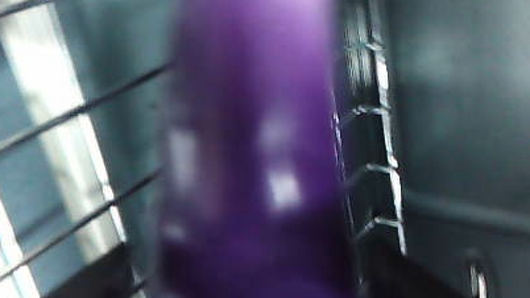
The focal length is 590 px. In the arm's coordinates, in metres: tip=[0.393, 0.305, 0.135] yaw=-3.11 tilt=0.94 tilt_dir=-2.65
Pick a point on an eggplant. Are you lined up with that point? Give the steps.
Eggplant: at (259, 199)
Spot straight below the gripper: (253, 259)
Gap right in the picture ≈ -0.010 m
Gap up in the picture ≈ 0.013 m
Picture right, in the arm's axes = (cos(yaw), sin(yaw)) = (cos(-3.11), sin(-3.11)) = (-1.000, -0.032)
Picture up, in the arm's axes = (-sin(yaw), cos(yaw)) = (0.032, -1.000)
Move = gap right × picture right + gap up × picture up = -0.010 × (-1.000, -0.032) + 0.013 × (0.032, -1.000) = (0.010, -0.013) m
Goal = tip + move = (0.393, 0.305) + (0.010, -0.013) = (0.403, 0.292) m
Distance to move = √(0.010² + (-0.013)²) = 0.016 m
Lined up (within 0.02 m)? 0.016 < 0.02, so yes
